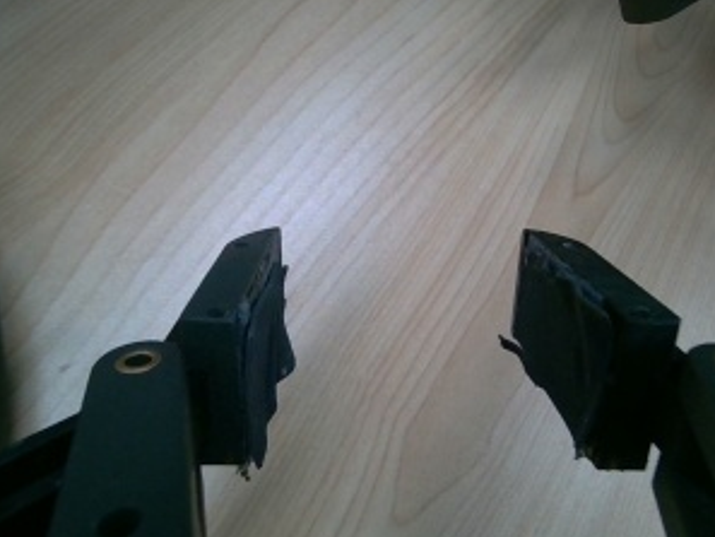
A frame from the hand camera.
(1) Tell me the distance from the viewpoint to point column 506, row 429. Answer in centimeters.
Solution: Point column 506, row 429 sits about 15.3 centimeters away.
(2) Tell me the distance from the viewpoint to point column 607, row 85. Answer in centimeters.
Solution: Point column 607, row 85 sits about 21.4 centimeters away.
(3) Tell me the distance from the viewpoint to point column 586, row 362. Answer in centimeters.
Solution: Point column 586, row 362 sits about 7.8 centimeters away.
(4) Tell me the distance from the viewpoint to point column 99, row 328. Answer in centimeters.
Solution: Point column 99, row 328 sits about 14.1 centimeters away.
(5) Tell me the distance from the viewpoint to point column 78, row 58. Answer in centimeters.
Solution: Point column 78, row 58 sits about 17.1 centimeters away.
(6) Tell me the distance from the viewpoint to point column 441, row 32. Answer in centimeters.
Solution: Point column 441, row 32 sits about 20.8 centimeters away.
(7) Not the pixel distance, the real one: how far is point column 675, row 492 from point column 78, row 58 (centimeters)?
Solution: 19.6 centimeters
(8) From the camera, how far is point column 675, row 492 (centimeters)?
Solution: About 7.0 centimeters from the camera.
